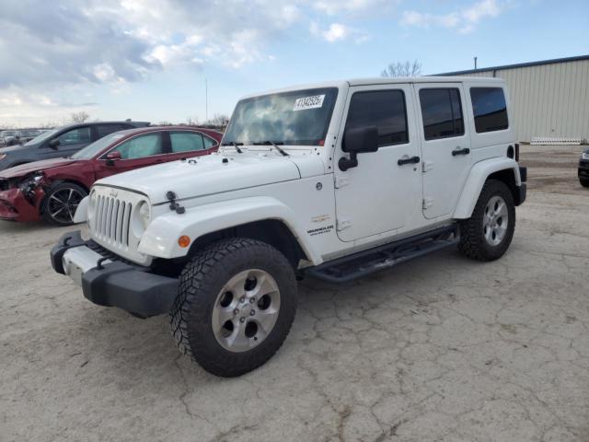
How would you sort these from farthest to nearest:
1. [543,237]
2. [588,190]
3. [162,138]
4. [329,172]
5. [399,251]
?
1. [588,190]
2. [162,138]
3. [543,237]
4. [399,251]
5. [329,172]

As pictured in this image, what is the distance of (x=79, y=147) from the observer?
9.07 metres

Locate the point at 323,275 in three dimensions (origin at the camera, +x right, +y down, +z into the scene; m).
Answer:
(0.22, 0.42, 3.42)

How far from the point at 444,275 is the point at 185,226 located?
119 inches

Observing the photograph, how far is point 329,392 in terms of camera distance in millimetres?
2715

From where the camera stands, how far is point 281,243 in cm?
344

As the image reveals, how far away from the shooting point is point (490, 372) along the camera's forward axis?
285 cm

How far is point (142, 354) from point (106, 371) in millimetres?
270

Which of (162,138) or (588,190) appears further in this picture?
(588,190)

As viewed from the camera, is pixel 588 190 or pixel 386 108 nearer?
pixel 386 108

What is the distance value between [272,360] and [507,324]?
6.09 ft

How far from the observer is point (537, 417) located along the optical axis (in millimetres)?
2402

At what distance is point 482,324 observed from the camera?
3.52 m

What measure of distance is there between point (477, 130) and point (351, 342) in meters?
2.69

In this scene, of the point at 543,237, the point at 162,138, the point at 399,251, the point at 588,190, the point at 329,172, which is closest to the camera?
the point at 329,172

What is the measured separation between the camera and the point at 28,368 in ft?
10.3

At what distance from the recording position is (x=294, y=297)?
309cm

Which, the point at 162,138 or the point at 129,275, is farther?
the point at 162,138

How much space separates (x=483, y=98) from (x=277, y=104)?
7.74 feet

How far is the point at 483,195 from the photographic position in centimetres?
468

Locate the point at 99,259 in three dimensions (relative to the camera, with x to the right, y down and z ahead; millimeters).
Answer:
(-1259, 247, 2908)

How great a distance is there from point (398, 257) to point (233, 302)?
1799mm

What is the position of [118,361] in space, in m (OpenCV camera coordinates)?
(-1.25, 1.00, 3.19)
